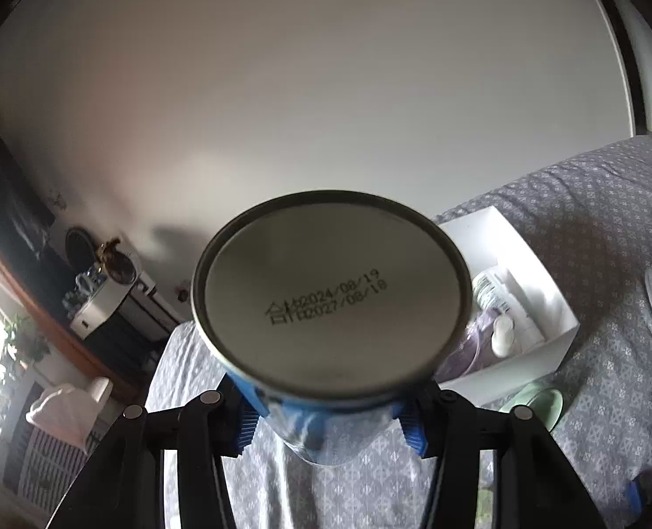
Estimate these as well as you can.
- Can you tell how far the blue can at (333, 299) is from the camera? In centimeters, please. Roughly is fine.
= 6
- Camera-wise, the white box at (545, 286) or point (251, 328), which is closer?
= point (251, 328)
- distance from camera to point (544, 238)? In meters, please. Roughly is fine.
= 0.32
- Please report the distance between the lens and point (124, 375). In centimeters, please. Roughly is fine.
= 139
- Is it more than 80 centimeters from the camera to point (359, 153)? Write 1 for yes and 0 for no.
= 1
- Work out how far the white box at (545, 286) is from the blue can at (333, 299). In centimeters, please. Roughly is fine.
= 24
